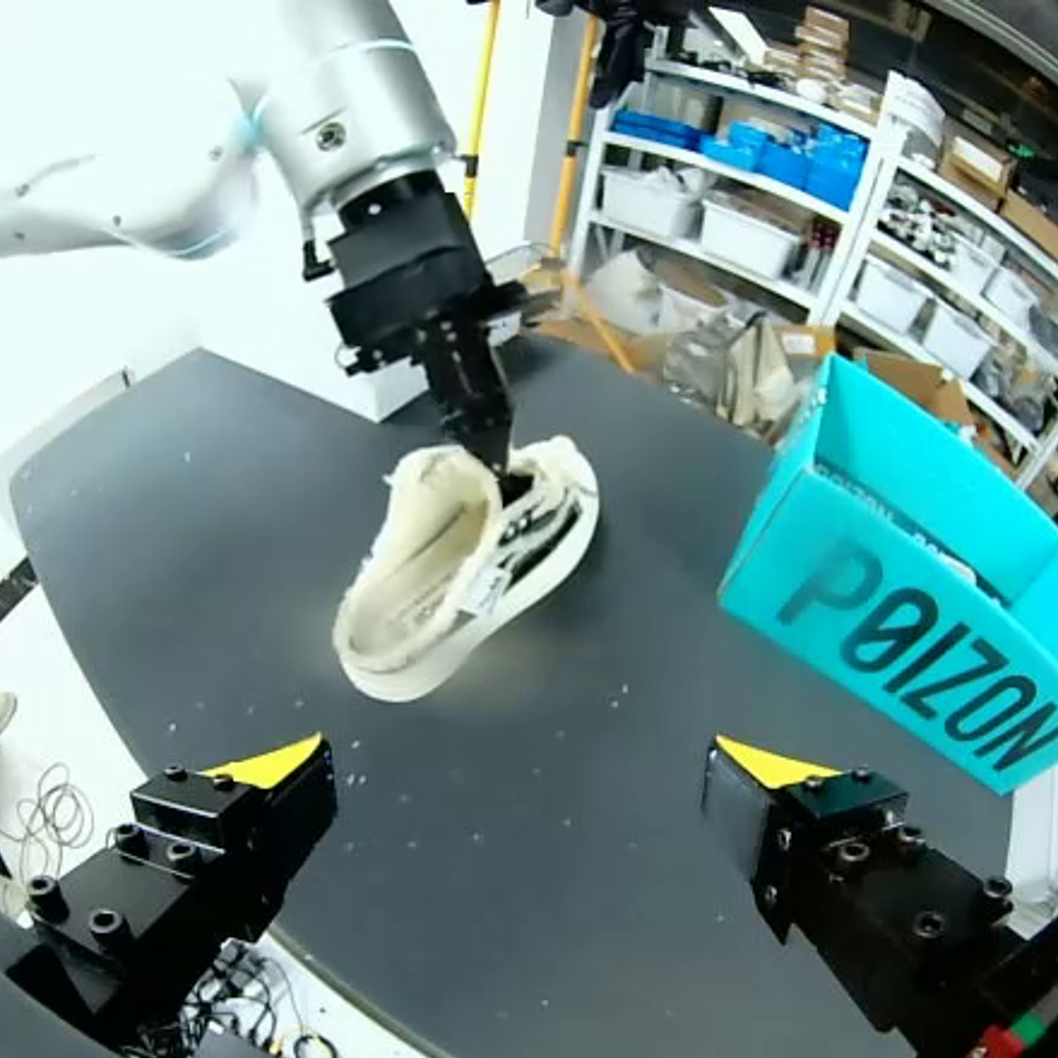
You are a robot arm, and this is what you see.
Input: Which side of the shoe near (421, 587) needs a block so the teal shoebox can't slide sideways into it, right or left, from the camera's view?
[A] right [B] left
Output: [A]
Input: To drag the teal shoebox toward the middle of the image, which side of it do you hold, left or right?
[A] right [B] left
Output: [B]
